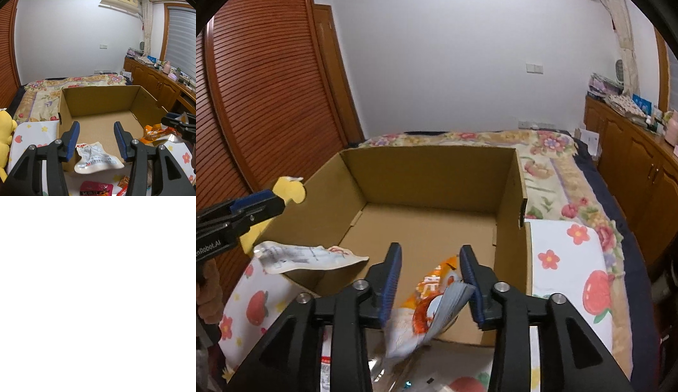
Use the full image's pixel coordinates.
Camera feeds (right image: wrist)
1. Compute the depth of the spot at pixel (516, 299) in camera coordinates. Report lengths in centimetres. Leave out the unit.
6.8
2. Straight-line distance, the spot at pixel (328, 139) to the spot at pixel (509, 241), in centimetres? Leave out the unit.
117.0
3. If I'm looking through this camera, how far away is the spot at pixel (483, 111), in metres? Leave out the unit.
1.811
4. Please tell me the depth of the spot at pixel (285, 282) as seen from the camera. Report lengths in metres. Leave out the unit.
0.248
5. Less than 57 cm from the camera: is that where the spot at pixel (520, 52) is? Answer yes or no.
no
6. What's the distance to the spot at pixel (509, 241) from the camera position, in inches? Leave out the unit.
7.7
